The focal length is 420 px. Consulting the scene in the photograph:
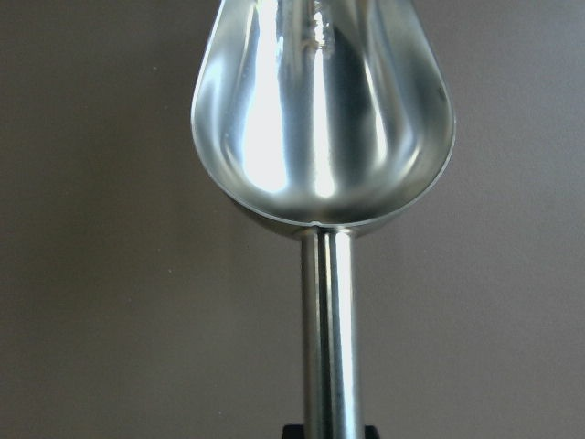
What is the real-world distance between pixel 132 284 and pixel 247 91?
0.150 m

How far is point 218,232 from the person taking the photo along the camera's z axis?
0.242 meters

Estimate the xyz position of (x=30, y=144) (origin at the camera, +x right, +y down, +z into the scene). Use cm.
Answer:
(-15.2, -4.2, 24.4)

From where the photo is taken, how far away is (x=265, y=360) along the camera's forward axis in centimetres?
24.0

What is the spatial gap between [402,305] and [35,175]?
22.4cm

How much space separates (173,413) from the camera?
239mm

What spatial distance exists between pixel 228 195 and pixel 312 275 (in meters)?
0.037

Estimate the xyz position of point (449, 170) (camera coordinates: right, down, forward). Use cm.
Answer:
(9.0, -2.8, 24.5)

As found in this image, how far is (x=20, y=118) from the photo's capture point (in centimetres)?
24.4

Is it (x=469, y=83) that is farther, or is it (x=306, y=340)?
(x=469, y=83)

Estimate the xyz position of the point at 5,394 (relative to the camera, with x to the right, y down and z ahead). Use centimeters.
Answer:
(-16.4, 10.0, 23.9)

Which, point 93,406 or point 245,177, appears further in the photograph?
point 93,406

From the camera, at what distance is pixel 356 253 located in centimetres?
24.2

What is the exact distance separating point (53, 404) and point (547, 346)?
0.283 metres

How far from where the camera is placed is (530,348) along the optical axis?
24.1 centimetres

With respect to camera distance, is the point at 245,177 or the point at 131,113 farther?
the point at 131,113

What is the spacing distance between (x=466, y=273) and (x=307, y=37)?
0.547 feet

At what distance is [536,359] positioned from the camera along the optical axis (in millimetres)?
240

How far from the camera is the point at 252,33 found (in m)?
0.143

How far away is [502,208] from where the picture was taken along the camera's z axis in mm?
243

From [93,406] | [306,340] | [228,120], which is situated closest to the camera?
[306,340]

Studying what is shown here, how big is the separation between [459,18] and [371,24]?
139 millimetres

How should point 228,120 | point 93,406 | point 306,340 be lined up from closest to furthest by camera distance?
point 306,340 < point 228,120 < point 93,406
